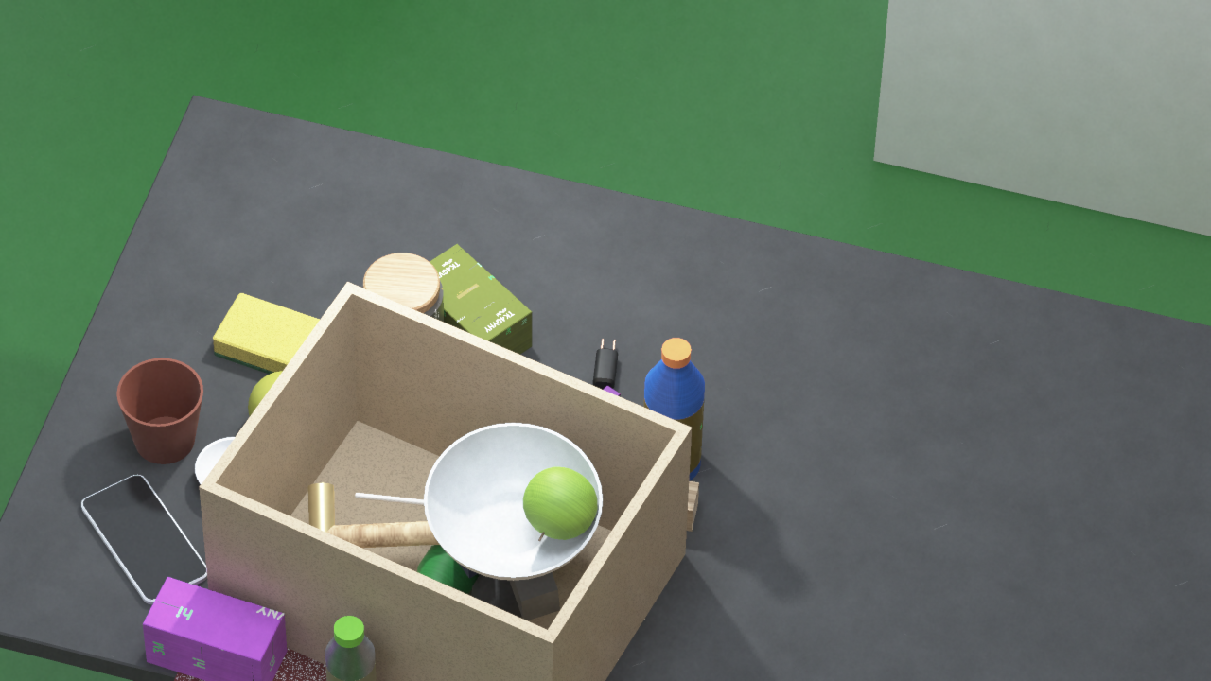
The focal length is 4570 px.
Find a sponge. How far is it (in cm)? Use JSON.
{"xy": [261, 334], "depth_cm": 492.6}
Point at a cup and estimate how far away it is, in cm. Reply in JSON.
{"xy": [161, 408], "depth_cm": 487.9}
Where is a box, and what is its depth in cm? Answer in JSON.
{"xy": [213, 635], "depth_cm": 463.3}
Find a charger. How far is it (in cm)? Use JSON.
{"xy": [605, 367], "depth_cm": 492.1}
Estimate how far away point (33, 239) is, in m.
6.064
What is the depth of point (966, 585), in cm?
477.3
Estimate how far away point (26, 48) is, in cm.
627.5
